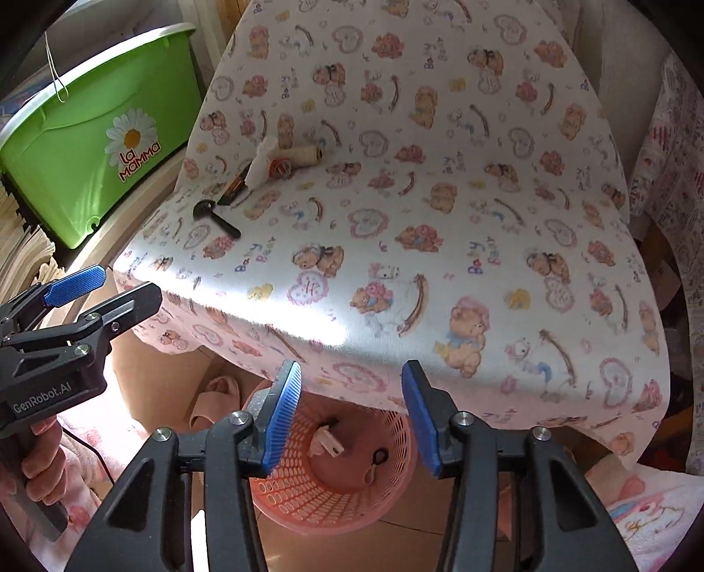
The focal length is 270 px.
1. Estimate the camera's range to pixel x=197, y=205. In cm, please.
about 26.3 centimeters
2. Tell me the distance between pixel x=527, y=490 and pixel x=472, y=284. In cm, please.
about 12.9 centimeters
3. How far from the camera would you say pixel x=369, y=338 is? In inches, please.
about 5.8 inches
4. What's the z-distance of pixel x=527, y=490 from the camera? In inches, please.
about 1.9 inches
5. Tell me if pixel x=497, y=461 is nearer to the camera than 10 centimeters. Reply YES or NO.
YES
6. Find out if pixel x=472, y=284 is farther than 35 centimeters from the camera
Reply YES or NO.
NO
